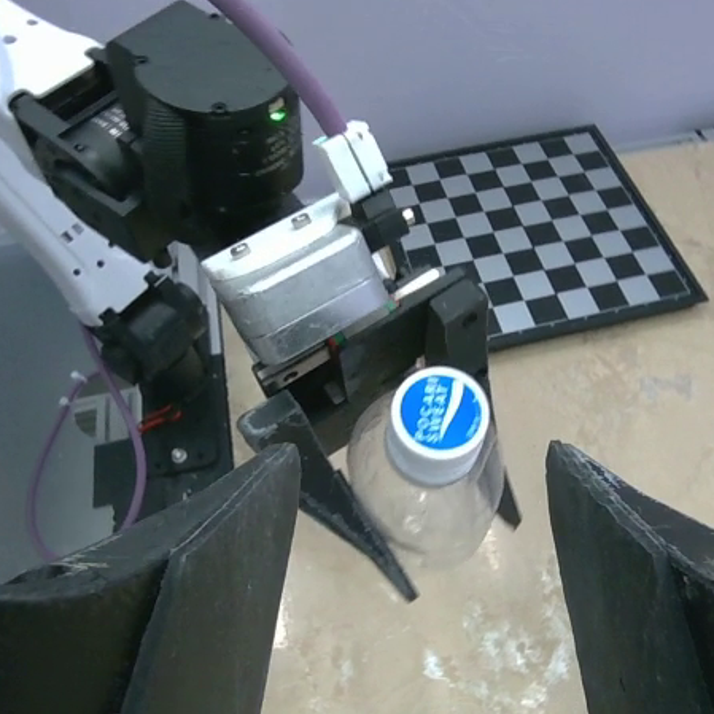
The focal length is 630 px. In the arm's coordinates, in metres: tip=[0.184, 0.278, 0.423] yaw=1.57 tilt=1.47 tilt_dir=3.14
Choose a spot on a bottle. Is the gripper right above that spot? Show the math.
Bottle: at (423, 450)
Spot straight below the gripper: (434, 695)
Offset right in the picture: about 0.000 m
Offset up in the picture: about 0.017 m
Picture right, in the arm's axes = (cos(yaw), sin(yaw)) = (cos(1.57), sin(1.57)) = (0.001, 1.000)
Picture up, in the arm's axes = (-sin(yaw), cos(yaw)) = (-1.000, 0.001)
Move = offset right * picture right + offset up * picture up = 0.000 * (0.001, 1.000) + 0.017 * (-1.000, 0.001) = (-0.017, 0.000) m
Target = tip + move = (0.184, 0.278) + (-0.017, 0.000) = (0.167, 0.278) m
Distance to move = sqrt((-0.017)^2 + 0.000^2) = 0.017 m
Lined up (within 0.02 m)? 0.017 < 0.02, so yes
